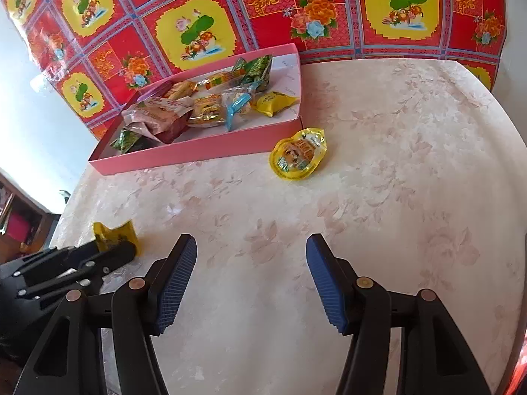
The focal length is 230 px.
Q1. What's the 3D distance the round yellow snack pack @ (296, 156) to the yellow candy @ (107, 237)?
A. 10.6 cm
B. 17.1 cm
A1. B

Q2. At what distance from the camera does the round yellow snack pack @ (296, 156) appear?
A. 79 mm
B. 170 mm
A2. B

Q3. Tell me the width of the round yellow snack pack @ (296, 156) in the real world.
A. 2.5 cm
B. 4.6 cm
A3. B

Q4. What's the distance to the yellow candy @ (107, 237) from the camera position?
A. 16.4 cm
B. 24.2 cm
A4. A

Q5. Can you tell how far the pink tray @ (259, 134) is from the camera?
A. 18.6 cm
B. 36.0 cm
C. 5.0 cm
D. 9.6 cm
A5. A

